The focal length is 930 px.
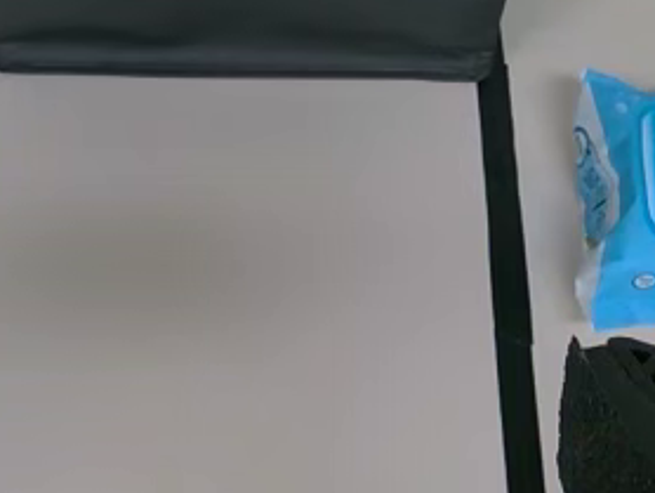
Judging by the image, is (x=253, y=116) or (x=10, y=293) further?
(x=253, y=116)

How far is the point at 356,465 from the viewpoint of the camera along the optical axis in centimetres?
43.4

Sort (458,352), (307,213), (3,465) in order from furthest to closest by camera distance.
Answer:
(307,213), (458,352), (3,465)

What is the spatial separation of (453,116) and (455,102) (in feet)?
0.04

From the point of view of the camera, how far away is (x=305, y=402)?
1.469ft

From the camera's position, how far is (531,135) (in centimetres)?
53.0

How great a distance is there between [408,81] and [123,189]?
17.5 cm

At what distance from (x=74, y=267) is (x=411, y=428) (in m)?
0.19

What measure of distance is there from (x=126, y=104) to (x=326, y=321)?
175mm

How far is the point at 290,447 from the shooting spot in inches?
17.20

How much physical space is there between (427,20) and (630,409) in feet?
1.45

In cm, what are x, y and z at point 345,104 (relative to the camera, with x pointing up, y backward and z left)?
(8.0, -53.4, -1.0)

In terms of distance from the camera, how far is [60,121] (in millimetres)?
523

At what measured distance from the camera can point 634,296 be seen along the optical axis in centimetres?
44.8

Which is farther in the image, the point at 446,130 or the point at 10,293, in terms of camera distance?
the point at 446,130

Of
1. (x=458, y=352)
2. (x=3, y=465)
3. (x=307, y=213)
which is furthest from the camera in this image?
(x=307, y=213)

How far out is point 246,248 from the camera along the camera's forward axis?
48.7 cm

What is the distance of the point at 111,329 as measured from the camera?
463 millimetres

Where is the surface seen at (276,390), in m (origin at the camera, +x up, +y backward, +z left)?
(-0.071, -0.450, 0.025)

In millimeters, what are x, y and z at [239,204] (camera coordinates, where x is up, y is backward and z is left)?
(22, -500, 48)

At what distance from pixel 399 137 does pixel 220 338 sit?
15.5cm

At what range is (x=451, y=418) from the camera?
1.464 ft

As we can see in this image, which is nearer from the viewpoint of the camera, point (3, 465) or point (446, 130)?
point (3, 465)
